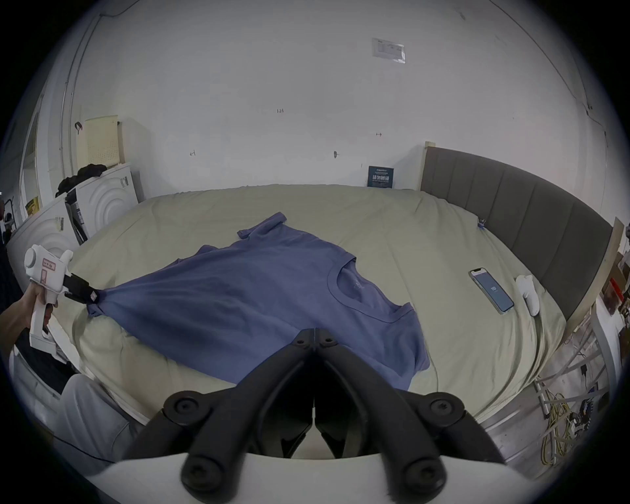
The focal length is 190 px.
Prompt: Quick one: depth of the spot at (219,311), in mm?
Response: Somewhere near 276 mm.

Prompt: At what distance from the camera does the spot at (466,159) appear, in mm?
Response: Maybe 595 mm.

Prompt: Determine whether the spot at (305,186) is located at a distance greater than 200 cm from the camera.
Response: no

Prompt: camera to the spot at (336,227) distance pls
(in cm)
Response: Roughly 53.8 cm.

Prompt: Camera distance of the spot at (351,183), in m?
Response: About 1.153 m from the camera.

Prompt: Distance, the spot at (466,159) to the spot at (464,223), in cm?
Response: About 34.1 cm, straight-line.

